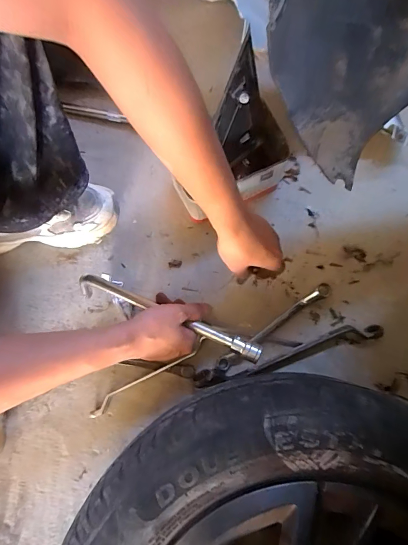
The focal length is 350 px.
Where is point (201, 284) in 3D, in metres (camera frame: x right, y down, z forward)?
(-0.003, 0.020, 0.587)

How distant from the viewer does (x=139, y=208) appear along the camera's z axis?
0.617m

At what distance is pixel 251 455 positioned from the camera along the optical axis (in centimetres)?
36.4

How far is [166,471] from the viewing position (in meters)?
0.365

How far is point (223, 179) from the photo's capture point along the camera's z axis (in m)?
0.350

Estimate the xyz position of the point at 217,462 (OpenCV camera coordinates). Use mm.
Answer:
(14, 195, 363)

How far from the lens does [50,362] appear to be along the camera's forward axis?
36.3 centimetres

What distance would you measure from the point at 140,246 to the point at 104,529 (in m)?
0.389

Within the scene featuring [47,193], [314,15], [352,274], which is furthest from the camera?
[352,274]

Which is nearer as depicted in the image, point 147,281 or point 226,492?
point 226,492

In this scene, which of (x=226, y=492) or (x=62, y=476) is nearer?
(x=226, y=492)

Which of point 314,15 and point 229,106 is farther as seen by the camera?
point 229,106

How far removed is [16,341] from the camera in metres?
0.370

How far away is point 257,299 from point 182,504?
0.313 metres

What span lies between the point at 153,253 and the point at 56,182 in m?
0.195

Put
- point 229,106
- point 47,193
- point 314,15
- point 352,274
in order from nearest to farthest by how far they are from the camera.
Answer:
point 314,15, point 47,193, point 229,106, point 352,274

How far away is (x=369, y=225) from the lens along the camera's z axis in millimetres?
609

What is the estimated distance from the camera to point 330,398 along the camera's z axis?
388 mm

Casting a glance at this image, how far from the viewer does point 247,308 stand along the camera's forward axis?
57.8cm

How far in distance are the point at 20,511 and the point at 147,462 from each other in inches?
11.92

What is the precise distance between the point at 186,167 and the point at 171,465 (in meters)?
0.301

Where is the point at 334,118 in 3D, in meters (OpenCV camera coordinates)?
(0.121, -0.143, 0.330)

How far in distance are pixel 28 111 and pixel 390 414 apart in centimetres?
48.1
